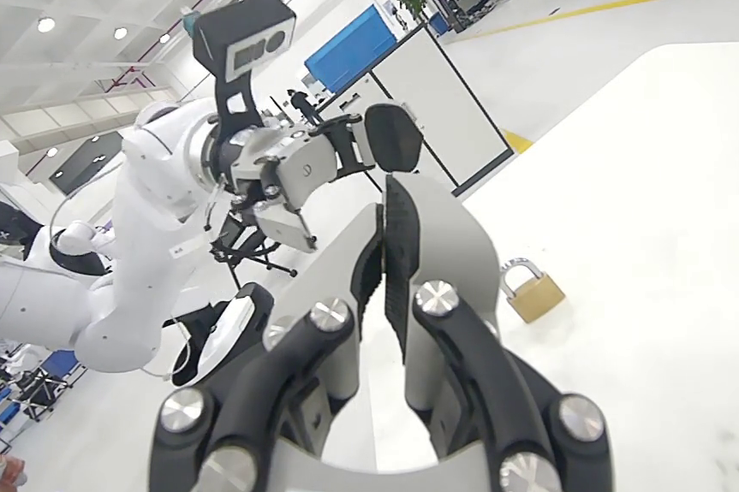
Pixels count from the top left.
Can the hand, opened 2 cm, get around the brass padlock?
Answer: No.
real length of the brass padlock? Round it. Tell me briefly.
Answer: Somewhere around 6 cm.
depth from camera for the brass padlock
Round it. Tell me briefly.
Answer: The camera is 37 cm from the brass padlock.
